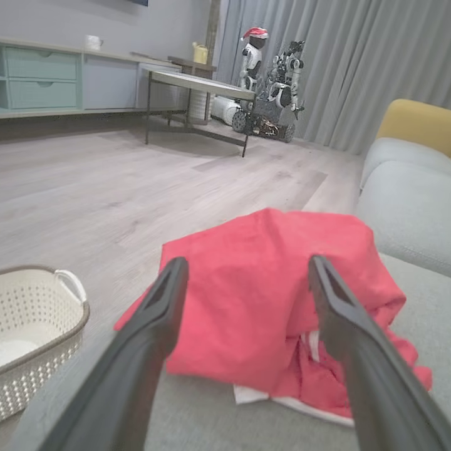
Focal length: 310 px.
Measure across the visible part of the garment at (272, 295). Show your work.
Physical span ~ 17.2 cm
Edge pixels: (246, 215), (310, 406)
Span in pixels = sqrt((310 - 246)**2 + (406 - 215)**2) = 201 px
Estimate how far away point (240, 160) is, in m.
2.241
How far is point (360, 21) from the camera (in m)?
3.103
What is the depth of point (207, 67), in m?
2.806
